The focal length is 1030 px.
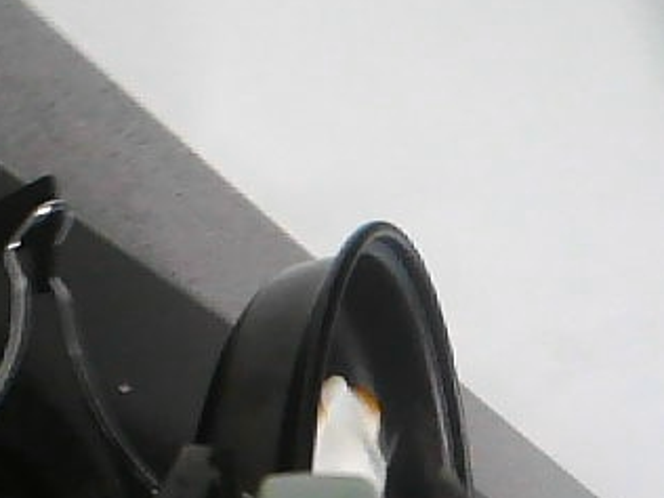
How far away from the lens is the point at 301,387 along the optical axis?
0.168 m

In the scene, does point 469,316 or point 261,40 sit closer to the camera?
point 261,40

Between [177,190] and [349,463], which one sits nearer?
[349,463]

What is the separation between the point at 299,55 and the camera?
51.5 cm

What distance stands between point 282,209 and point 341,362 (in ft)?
1.210

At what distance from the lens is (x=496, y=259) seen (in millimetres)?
684

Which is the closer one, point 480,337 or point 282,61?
point 282,61

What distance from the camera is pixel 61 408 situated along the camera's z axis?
1.061ft

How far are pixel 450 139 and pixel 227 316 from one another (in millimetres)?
161

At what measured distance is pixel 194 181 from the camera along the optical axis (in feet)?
1.818

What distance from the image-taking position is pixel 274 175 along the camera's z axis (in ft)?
1.933

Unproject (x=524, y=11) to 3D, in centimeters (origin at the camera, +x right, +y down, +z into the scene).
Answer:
(9.3, -11.4, 50.6)

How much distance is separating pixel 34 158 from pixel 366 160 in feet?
0.684

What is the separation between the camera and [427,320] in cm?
27.2

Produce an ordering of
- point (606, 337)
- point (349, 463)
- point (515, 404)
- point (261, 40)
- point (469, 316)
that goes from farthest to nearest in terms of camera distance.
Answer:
point (515, 404) → point (606, 337) → point (469, 316) → point (261, 40) → point (349, 463)

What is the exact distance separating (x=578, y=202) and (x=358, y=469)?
43.7 cm

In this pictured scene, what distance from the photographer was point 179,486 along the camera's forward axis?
11.0 centimetres

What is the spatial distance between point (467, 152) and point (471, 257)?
0.358ft

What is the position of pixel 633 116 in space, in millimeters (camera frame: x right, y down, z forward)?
(168, -73, 580)

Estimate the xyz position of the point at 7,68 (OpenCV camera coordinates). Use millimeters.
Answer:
(-138, -77, 443)

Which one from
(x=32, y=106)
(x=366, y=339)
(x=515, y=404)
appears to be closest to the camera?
(x=366, y=339)

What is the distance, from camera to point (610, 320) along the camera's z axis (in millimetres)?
770

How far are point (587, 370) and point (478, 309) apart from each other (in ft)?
0.504
